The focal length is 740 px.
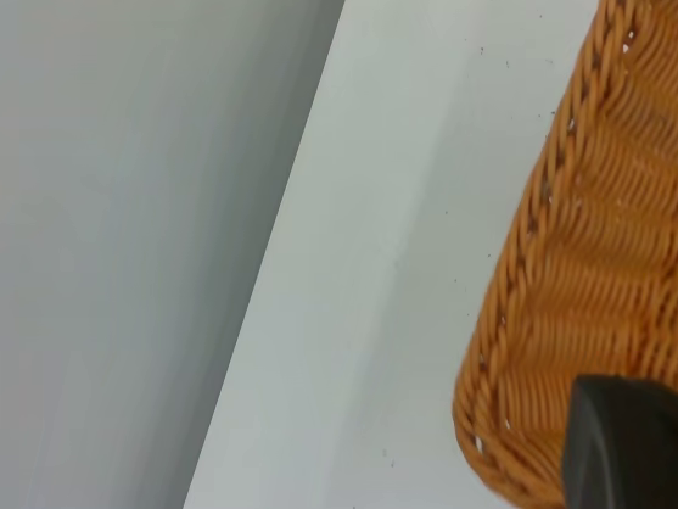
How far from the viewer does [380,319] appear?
588mm

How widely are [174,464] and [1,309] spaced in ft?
0.82

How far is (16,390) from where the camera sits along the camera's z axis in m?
0.55

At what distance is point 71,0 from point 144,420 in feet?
1.16

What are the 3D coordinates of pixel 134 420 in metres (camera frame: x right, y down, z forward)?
(-0.178, 0.145, 0.653)

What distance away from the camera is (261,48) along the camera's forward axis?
0.69m

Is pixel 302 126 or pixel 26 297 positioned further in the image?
pixel 302 126

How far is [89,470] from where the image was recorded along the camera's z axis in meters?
0.62

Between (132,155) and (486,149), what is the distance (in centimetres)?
27.8

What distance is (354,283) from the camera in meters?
0.61

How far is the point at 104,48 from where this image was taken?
55.4cm

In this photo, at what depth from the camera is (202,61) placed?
2.092ft

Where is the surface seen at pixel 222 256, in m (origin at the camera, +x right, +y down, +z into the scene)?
(-0.110, 0.002, 0.702)

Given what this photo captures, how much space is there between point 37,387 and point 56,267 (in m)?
0.09

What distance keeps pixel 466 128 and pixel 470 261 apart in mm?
107

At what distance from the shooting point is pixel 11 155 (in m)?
0.51

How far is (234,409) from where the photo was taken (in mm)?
642

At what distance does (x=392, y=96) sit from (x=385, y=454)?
0.29 m

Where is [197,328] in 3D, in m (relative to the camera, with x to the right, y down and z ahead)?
(-0.132, 0.069, 0.695)
